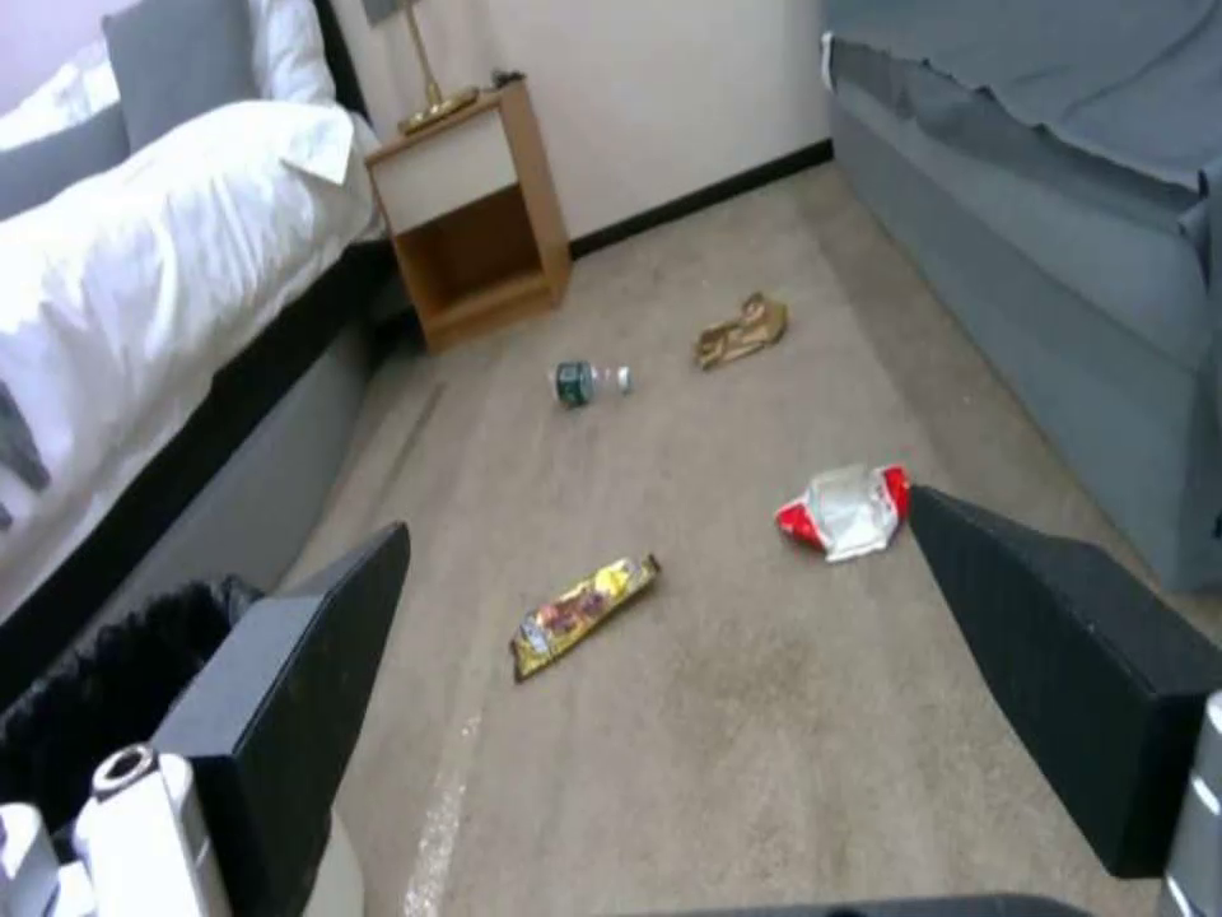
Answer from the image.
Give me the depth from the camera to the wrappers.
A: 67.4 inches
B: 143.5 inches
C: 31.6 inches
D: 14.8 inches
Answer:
C
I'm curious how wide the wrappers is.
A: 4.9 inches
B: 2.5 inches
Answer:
B
